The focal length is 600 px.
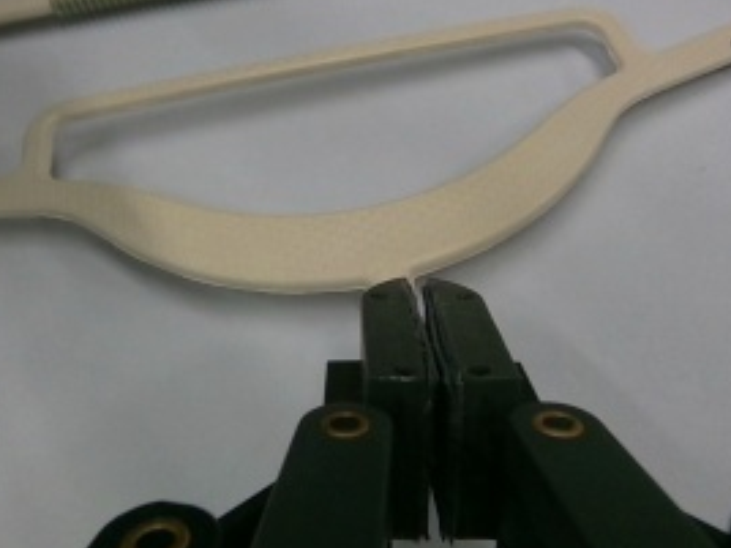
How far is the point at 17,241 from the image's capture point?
14.3cm

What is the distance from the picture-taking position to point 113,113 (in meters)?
0.163

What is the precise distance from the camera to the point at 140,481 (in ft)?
0.364

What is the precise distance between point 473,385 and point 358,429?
0.016 metres

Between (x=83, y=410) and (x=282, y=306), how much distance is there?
0.047 metres

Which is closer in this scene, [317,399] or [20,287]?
[317,399]

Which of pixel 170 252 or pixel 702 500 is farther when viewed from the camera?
pixel 170 252

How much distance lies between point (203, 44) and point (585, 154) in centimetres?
11.3

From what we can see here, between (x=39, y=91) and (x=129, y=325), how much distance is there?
0.087 metres

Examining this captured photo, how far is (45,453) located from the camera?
11.5 centimetres

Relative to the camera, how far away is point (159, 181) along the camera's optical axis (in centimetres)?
15.0

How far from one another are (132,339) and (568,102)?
11.7cm

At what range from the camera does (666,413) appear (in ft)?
0.364

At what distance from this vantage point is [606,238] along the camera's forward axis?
0.132 m

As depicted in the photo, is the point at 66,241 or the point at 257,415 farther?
the point at 66,241

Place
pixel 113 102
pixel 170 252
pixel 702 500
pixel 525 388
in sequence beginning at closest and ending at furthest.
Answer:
pixel 525 388 → pixel 702 500 → pixel 170 252 → pixel 113 102

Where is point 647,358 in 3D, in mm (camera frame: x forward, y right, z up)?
(117, 56, -17)

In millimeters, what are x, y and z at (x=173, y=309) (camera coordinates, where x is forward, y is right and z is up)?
(128, -42, -8)

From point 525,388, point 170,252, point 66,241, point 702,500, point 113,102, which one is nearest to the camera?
point 525,388

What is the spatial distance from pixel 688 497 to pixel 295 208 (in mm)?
100

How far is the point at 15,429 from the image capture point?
4.65 inches

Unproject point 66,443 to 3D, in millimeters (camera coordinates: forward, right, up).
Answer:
(116, -59, -33)

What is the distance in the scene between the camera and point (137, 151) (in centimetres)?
15.6
